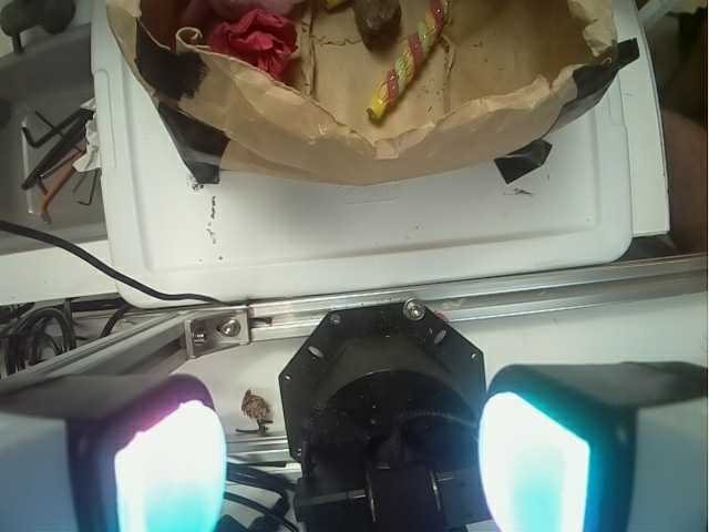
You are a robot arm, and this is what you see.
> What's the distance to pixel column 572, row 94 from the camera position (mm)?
Roughly 155 millimetres from the viewpoint.
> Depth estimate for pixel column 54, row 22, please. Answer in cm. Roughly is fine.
Looks like 29 centimetres.
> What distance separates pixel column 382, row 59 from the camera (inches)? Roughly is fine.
That's 11 inches.
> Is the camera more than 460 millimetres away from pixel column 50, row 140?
no
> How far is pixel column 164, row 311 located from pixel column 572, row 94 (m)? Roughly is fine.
The distance is about 0.31 metres.
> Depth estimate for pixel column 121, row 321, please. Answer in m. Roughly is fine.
About 0.32 metres from the camera.
